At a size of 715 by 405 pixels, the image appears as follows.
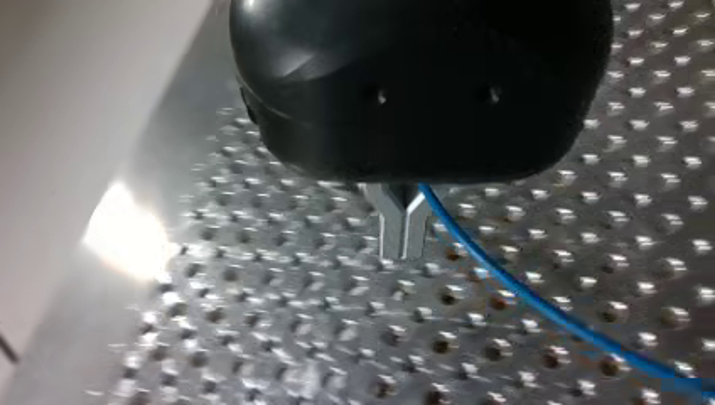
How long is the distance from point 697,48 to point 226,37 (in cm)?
26.9

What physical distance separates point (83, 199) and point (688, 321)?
0.296 m

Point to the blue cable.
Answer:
(521, 296)

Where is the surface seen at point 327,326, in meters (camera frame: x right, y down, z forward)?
(-0.014, 0.047, 0.215)

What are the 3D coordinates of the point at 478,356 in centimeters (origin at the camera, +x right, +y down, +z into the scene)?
(4.4, 5.4, 19.6)

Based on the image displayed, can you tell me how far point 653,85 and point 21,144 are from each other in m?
0.366

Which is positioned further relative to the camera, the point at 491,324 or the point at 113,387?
the point at 113,387

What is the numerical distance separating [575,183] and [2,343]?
11.02 inches

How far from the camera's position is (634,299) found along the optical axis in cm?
19.4

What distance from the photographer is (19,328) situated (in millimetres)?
252

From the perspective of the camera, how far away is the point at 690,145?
221 millimetres

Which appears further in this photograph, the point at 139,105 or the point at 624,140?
the point at 139,105

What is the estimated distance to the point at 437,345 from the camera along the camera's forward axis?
0.201m

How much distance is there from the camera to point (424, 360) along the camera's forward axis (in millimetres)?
199

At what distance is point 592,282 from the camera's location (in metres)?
0.200

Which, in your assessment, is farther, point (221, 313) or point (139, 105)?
point (139, 105)

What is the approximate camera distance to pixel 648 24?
10.30 inches

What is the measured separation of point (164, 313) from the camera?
237 mm
